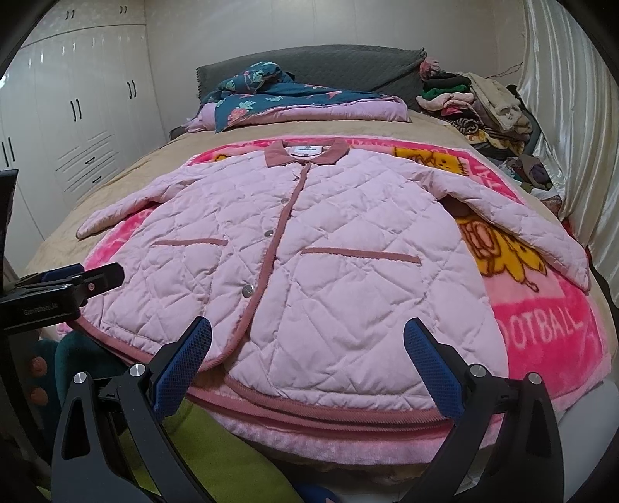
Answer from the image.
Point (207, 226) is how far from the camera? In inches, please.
Looking through the camera, point (207, 226) is about 13.5 inches away.

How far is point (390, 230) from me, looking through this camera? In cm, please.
Measured from the camera, point (390, 230) is 27.9 centimeters away.

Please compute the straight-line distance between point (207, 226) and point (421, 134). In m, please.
Taking depth into account, point (207, 226) and point (421, 134) are 1.023 meters apart.

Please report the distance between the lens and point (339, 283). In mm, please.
Point (339, 283) sits 229 millimeters from the camera.

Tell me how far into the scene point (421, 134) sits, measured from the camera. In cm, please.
Point (421, 134) sits 91.0 centimeters from the camera.

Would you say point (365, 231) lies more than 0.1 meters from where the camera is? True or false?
True

